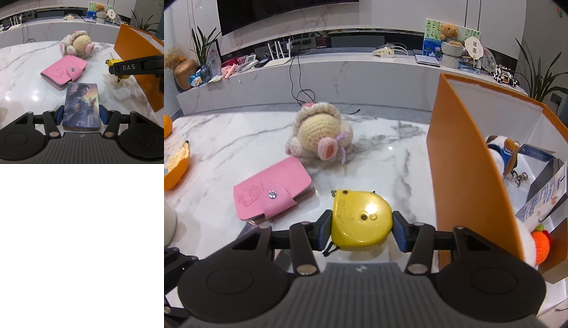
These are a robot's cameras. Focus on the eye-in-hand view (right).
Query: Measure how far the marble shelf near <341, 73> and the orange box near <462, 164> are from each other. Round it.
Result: 1.11 meters.
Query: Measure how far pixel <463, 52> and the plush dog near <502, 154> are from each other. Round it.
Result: 1.15 meters.
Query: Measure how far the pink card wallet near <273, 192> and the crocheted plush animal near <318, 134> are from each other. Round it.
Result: 0.09 meters.
